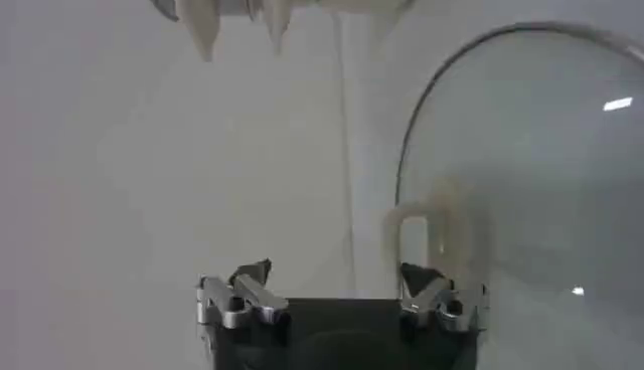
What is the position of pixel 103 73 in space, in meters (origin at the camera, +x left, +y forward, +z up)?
(0.358, 0.537, 0.188)

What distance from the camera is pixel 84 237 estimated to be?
21.43 inches

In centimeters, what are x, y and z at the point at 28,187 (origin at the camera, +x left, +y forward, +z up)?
(47.1, 52.8, 0.3)

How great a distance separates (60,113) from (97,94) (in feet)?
0.21

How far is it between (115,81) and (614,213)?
2.104 ft

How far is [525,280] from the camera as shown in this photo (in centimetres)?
19.8

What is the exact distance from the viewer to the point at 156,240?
563 millimetres

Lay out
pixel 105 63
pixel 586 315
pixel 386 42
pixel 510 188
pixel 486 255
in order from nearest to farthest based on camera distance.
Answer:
pixel 586 315 → pixel 510 188 → pixel 486 255 → pixel 386 42 → pixel 105 63

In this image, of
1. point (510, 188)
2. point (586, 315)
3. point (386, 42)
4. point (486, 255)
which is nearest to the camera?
point (586, 315)

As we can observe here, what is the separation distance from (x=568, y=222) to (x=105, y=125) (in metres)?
0.62

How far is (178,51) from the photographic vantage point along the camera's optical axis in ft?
1.82

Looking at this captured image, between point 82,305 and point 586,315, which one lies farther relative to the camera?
point 82,305

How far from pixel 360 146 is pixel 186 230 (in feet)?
1.08

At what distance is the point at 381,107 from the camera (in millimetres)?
432

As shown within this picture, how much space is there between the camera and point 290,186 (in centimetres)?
59.6

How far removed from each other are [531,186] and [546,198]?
1.1cm

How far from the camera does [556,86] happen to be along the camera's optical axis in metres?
0.17

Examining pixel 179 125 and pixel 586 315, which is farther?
pixel 179 125

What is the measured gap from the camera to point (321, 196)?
0.60 metres

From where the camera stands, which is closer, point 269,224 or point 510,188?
point 510,188

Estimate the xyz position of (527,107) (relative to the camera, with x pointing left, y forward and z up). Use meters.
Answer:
(-0.117, 0.189, 0.047)

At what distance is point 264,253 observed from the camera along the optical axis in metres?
0.59

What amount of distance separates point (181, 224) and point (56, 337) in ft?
0.88
